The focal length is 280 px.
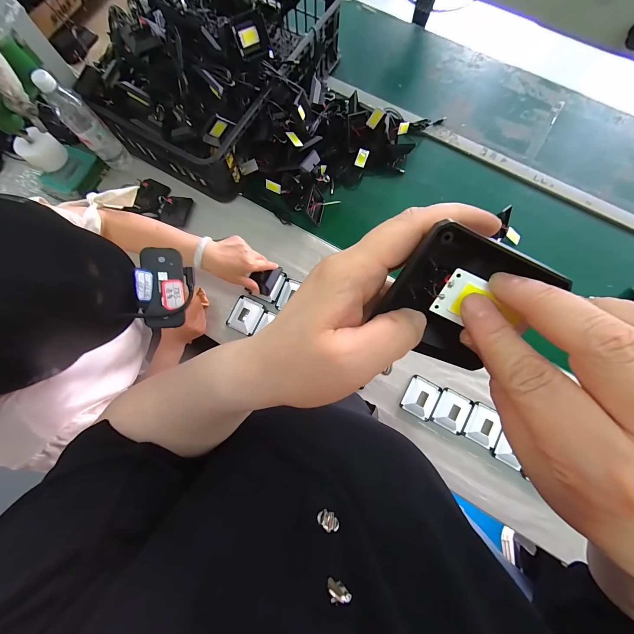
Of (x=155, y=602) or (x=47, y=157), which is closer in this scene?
(x=155, y=602)

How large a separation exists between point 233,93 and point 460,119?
600 millimetres

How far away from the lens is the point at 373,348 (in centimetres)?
11.6

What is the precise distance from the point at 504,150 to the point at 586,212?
0.262 m

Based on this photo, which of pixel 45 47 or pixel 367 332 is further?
pixel 45 47

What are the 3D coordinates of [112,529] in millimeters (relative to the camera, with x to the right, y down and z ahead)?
(-113, 118, 157)

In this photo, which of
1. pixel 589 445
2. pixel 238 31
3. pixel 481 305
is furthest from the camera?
pixel 238 31

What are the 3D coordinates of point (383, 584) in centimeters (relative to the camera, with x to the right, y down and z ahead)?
(3.7, 15.1, 16.0)

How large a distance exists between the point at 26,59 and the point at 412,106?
35.82 inches

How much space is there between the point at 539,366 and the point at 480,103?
3.228 feet

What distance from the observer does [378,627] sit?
0.142 metres

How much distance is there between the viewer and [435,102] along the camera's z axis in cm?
78.5

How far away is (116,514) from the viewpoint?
165mm

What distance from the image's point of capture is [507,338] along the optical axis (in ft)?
0.388

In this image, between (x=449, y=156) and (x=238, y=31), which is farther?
(x=449, y=156)

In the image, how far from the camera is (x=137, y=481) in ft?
0.610

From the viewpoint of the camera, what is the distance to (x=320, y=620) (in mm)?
139

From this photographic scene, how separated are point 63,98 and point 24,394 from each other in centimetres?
67.1

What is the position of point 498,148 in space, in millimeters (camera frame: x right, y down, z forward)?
(487, -453, 762)

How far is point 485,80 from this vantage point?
0.800m

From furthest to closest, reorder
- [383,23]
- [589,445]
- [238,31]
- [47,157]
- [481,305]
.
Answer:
[383,23] → [47,157] → [238,31] → [481,305] → [589,445]

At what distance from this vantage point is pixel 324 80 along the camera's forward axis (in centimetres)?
81.3

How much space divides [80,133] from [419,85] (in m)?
0.896
